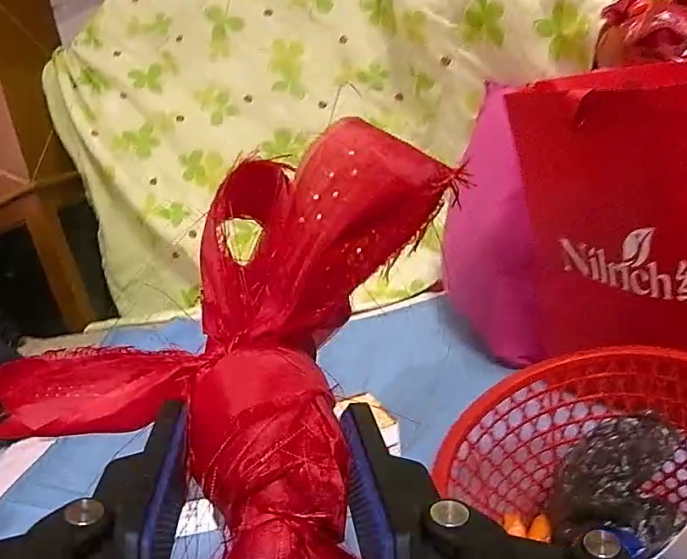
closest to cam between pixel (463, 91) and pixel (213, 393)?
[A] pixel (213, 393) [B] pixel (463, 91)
[A]
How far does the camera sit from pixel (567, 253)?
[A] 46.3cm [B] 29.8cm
[A]
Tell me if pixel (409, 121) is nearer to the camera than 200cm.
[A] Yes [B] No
[A]
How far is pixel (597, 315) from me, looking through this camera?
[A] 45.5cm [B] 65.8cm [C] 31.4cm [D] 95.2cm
[A]
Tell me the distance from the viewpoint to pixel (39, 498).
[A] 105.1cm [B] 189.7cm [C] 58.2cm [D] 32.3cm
[C]
